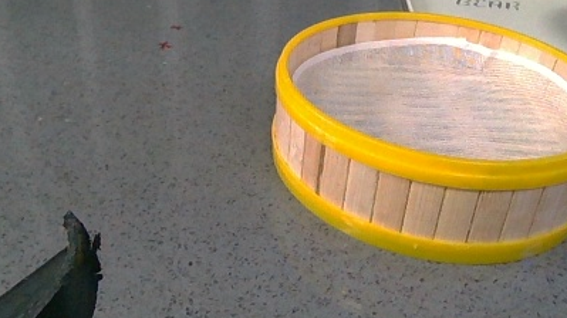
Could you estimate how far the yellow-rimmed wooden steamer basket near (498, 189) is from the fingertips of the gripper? That's about 211 millimetres.
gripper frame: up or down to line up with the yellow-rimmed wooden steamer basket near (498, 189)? Shift down.
